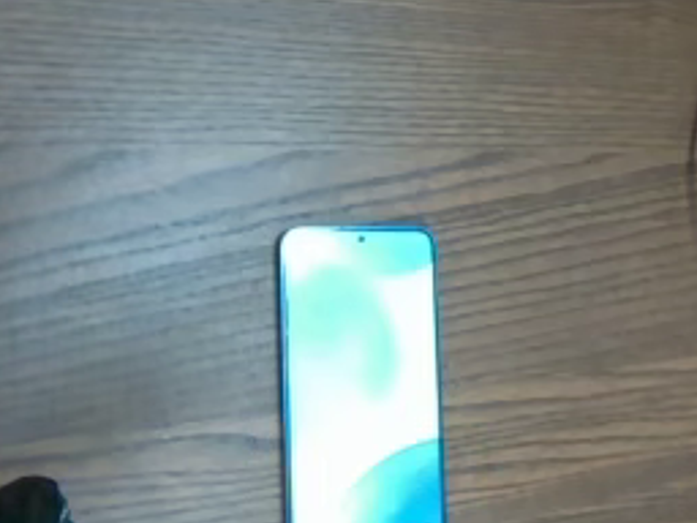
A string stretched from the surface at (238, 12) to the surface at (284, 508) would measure 22 cm.
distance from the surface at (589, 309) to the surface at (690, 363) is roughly 8 cm
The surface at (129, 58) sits 40 cm from the camera.
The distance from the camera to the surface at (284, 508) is 41 cm.
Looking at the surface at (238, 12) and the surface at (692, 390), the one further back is the surface at (692, 390).
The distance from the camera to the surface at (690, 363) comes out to 49 cm.
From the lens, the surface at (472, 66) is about 45 cm away.
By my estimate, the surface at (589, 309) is 47 cm from the camera.
